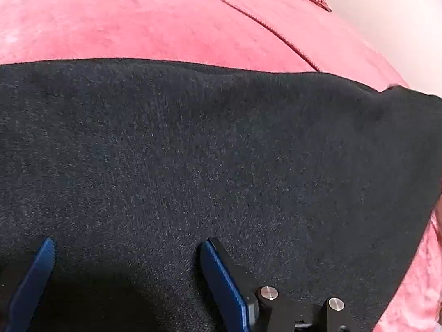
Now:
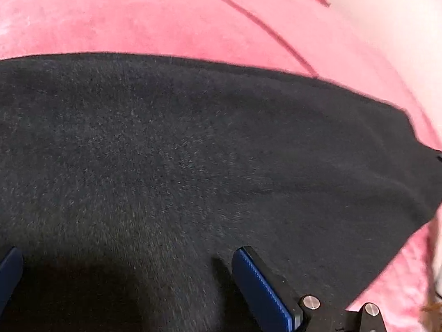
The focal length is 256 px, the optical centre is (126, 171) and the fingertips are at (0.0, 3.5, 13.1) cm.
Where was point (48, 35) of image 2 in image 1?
[61, 43]
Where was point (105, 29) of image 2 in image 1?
[120, 36]
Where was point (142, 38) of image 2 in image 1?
[160, 46]
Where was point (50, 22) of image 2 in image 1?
[61, 30]
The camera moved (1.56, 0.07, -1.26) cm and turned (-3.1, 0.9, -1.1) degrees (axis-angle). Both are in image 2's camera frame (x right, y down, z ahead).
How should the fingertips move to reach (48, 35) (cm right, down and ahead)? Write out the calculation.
Match in image 1: (61, 43)
Lens distortion: too large to triangulate
Depth ≈ 23.2 cm
Right of the camera ≈ -8.2 cm
Down from the camera ≈ -14.3 cm
Offset = (right, down, depth) - fingertips = (-8.2, -14.3, 23.2) - (0.0, 3.5, 13.1) = (-8.2, -17.8, 10.1) cm
Between the fingers? no
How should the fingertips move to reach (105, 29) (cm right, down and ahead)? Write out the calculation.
Match in image 1: (120, 36)
Lens distortion: too large to triangulate
Depth ≈ 24.1 cm
Right of the camera ≈ -2.2 cm
Down from the camera ≈ -15.2 cm
Offset = (right, down, depth) - fingertips = (-2.2, -15.2, 24.1) - (0.0, 3.5, 13.1) = (-2.2, -18.7, 11.0) cm
Between the fingers? no
